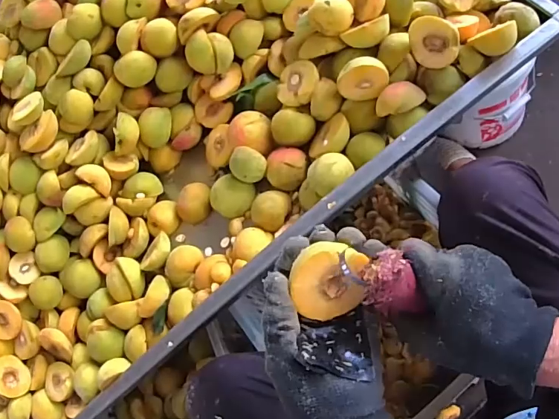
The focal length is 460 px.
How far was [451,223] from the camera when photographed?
458 mm

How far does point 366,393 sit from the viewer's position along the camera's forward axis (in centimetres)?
29.9

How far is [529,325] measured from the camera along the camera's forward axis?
0.259 metres

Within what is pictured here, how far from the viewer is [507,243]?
411 mm

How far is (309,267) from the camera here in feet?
1.057

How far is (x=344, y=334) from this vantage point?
1.109ft

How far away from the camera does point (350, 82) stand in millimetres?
522

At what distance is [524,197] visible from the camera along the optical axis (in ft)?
1.380

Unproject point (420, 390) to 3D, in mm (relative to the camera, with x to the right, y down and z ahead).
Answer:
(220, 285, 659)

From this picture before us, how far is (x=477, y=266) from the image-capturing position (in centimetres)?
28.0
